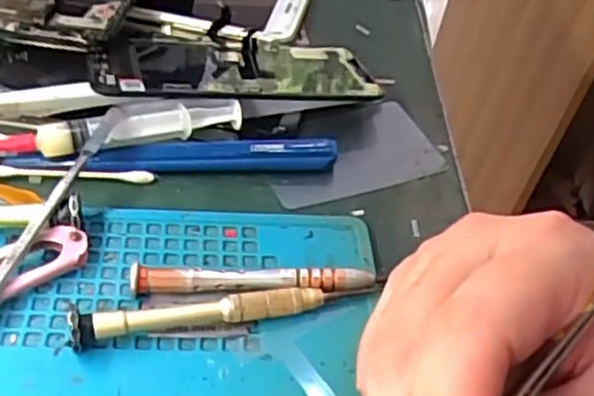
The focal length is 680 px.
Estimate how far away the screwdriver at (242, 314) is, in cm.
25.2
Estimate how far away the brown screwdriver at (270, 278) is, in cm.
26.2
